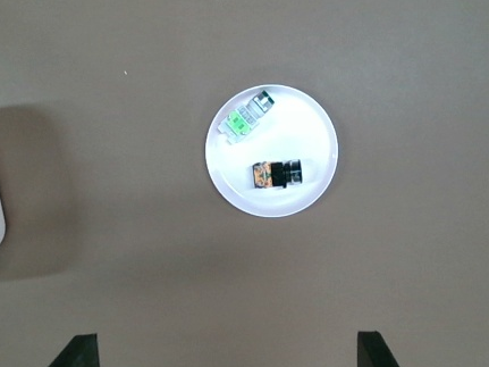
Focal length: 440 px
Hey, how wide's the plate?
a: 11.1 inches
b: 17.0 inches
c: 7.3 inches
c
